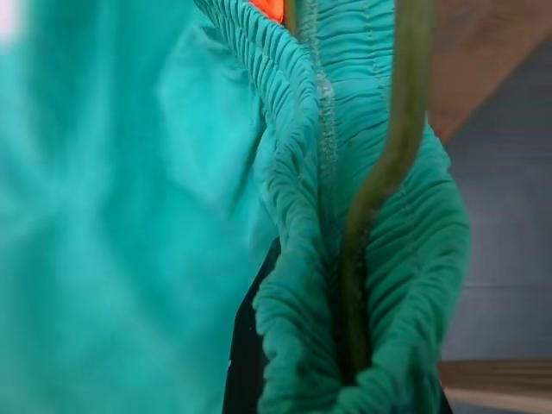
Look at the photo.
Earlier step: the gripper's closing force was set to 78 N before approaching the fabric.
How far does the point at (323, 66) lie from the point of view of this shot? 0.095 m
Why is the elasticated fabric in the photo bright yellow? It isn't yellow; it's teal-green.
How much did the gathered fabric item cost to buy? The photo can't tell me what it cost.
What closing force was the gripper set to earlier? 78 N
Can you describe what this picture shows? A close-up of a garment-like piece of fabric with a gathered, elasticated edge, a blurry olive-coloured strip running over it, and brown and grey surfaces in the background.
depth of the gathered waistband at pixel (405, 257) 0.066 m
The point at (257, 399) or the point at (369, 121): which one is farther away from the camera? the point at (369, 121)
